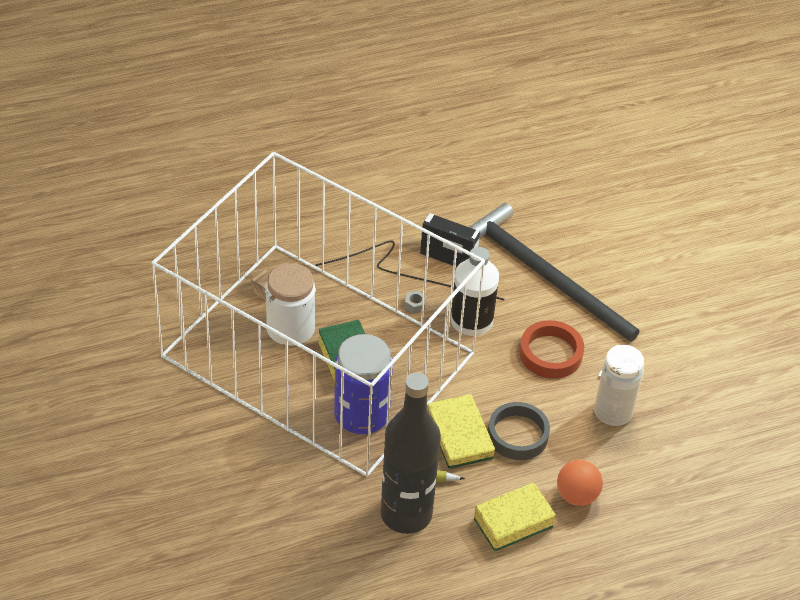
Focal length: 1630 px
Query: Looking at this photo, what's the depth of the bottle near (x=474, y=294)? Measure in metres.
Result: 2.53 m.
Query: Figure out whether the spot at (x=387, y=24) or the ball near (x=579, y=482) is nearer the camera.
Result: The ball near (x=579, y=482).
Query: In this picture, how far from the camera is the sponge near (x=514, y=516)? Measure in metres.
Result: 2.33 m.
Query: Say whether the spot at (x=456, y=315) is located less than 5.7 m from the camera that shot this. Yes or no?
Result: Yes.
